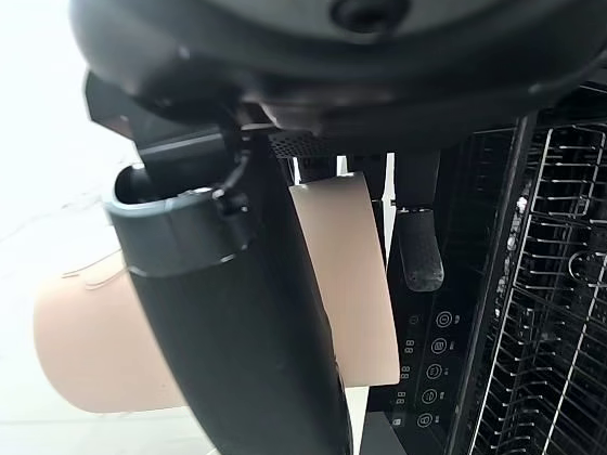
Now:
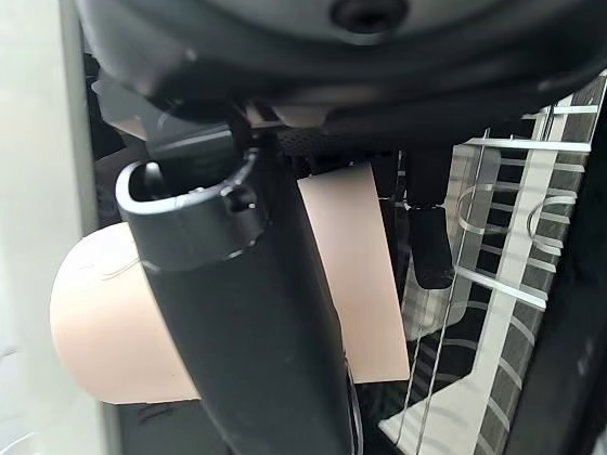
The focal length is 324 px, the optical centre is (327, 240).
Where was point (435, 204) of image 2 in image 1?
moved
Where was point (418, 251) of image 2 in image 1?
moved
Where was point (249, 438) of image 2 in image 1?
on the gripper
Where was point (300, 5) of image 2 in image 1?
on the gripper
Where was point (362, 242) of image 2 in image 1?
moved
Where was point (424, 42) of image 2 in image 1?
on the gripper
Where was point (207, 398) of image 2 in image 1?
on the gripper
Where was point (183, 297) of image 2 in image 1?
on the gripper
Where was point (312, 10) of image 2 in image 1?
on the gripper
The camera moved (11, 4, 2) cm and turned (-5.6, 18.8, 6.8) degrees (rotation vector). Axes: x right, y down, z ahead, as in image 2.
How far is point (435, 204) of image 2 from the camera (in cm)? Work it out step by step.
Same point in image 1: it moved, so can't triangulate
Depth by eye ≈ 14.1 cm
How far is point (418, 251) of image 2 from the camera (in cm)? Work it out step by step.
Same point in image 1: it moved, so can't triangulate
Depth by eye ≈ 14.7 cm
